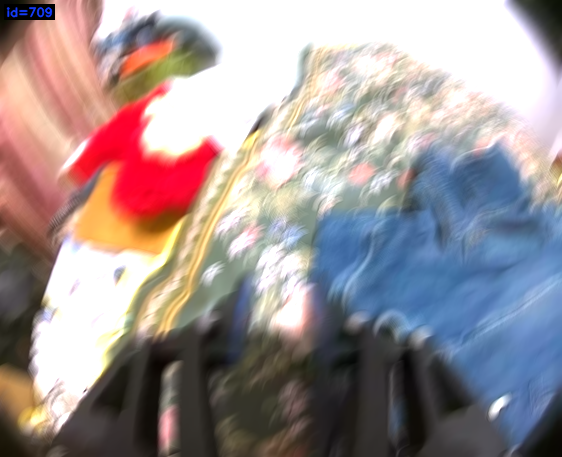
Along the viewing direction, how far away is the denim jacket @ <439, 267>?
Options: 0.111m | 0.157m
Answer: 0.157m
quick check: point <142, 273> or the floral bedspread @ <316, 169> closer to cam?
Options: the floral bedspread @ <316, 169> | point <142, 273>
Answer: point <142, 273>
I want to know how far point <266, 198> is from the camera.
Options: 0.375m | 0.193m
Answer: 0.193m
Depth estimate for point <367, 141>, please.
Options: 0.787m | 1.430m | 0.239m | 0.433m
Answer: 0.239m
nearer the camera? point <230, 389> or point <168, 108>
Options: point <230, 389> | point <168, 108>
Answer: point <230, 389>
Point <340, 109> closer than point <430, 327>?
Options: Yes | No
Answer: No
